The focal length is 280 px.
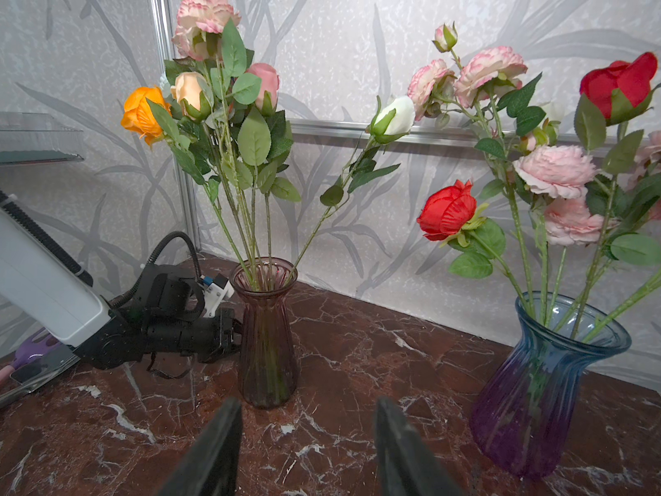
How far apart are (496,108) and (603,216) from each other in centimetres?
17.0

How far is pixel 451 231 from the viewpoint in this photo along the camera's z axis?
379mm

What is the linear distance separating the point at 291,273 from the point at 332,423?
233 mm

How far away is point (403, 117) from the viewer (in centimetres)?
36.8

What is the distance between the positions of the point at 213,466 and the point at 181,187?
0.943 metres

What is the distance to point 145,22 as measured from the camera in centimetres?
67.6

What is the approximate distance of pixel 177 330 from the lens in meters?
0.414

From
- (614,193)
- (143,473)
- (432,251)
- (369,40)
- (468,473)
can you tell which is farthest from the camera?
(432,251)

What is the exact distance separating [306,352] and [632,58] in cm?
67.7

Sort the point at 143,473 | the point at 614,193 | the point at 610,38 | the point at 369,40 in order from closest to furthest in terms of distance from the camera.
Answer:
the point at 614,193 < the point at 143,473 < the point at 610,38 < the point at 369,40

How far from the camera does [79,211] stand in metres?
0.618

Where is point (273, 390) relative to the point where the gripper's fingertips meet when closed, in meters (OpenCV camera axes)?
(-0.082, 0.160, 0.339)

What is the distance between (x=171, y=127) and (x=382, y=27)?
0.461 metres

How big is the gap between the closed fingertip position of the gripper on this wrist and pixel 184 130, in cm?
33.7

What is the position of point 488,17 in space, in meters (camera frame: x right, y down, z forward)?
(0.259, -0.360, 0.495)

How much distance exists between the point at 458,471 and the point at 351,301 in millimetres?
383

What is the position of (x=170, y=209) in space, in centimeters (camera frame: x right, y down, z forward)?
(-51.7, -11.5, 84.8)

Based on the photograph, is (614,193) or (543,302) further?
(543,302)

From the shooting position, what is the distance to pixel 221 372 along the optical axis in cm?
49.5

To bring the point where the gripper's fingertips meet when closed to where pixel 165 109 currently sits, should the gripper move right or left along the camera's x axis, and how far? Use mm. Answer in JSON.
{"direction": "left", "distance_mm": 189}

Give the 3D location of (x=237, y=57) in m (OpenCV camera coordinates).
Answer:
(-0.104, -0.196, 0.300)

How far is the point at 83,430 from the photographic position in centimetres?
38.1

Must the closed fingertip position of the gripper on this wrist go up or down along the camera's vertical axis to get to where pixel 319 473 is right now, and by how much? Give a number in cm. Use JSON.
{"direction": "down", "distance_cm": 23.4}

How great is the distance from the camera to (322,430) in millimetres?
427

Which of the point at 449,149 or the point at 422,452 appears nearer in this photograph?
the point at 422,452

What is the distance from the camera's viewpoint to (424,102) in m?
0.421

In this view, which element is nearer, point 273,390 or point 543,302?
point 543,302
